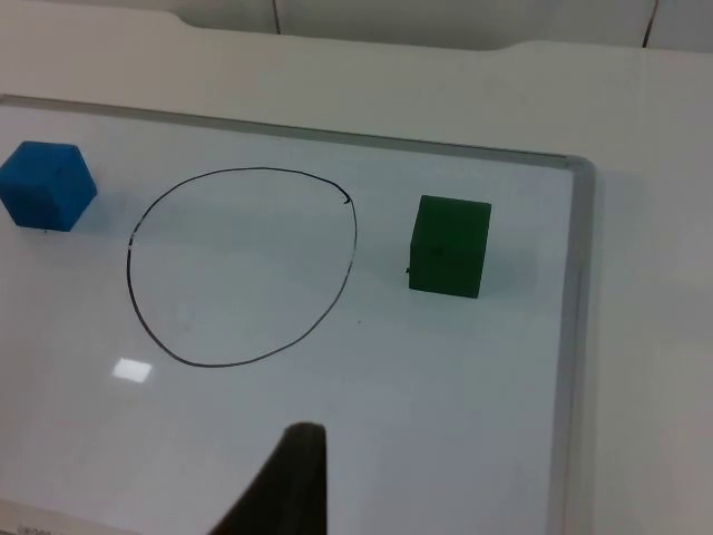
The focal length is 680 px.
From this photo, how wide is the green cube at 448,245, in cm? Leave out the unit. 4.8
